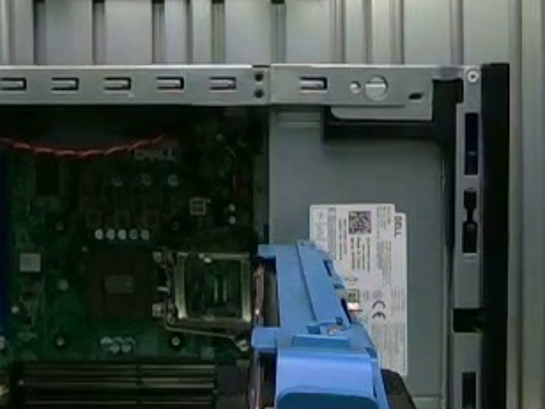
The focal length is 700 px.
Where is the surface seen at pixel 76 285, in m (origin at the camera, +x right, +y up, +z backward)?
(-0.126, -0.052, -0.457)

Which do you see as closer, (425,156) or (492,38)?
(425,156)

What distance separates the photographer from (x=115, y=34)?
448mm

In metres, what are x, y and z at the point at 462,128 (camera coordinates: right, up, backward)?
(0.081, 0.033, -0.296)

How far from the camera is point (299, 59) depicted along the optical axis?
1.486ft

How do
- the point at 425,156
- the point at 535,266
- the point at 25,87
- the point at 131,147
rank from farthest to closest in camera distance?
the point at 535,266 → the point at 131,147 → the point at 425,156 → the point at 25,87

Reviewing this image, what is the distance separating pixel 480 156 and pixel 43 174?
0.916ft

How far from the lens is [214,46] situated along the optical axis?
0.451 m

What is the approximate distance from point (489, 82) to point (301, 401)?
0.206 metres

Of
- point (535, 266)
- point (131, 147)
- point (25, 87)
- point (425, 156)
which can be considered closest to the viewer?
point (25, 87)

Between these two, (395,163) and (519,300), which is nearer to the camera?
(395,163)

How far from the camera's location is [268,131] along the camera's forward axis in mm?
308

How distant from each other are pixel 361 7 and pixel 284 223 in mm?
203

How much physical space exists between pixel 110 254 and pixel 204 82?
201mm

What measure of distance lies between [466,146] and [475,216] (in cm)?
3.0

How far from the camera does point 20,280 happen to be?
17.96 inches

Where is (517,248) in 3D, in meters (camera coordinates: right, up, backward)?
(0.164, -0.029, -0.474)

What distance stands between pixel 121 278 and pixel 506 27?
0.301 metres

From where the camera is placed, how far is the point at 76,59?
449 mm

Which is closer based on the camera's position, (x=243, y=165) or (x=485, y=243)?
(x=485, y=243)

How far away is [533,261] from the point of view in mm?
475

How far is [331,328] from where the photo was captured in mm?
156

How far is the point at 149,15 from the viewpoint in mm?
446
